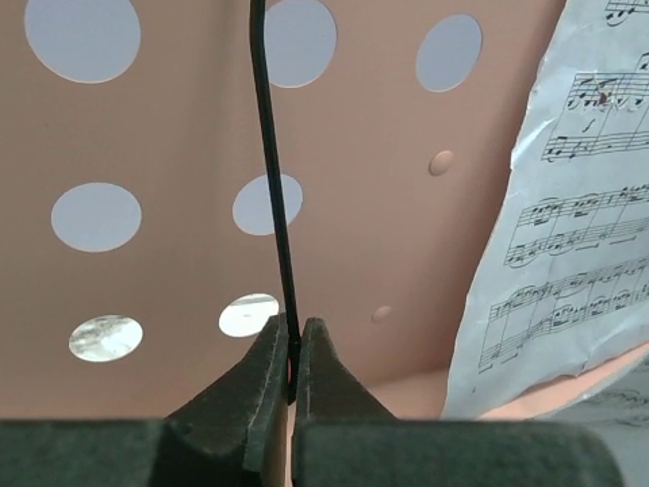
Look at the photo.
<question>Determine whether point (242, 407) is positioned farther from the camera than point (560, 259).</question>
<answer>No.</answer>
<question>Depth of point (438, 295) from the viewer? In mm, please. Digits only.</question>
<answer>202</answer>
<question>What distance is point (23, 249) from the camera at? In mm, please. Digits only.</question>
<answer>117</answer>
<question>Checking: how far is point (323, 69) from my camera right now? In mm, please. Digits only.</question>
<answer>122</answer>
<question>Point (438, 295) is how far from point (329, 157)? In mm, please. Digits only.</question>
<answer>87</answer>
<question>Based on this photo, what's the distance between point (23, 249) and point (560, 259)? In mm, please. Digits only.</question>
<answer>188</answer>
